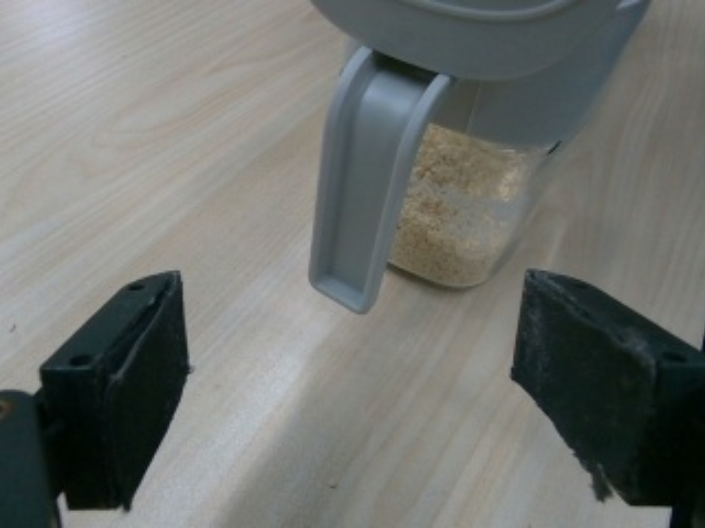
Not the length, the width: how wide is the handle at (391,93)? Give it in mm. Just the number. -> 21
Let me know the depth of the handle at (391,93). Give it in mm. Just the number. -> 106
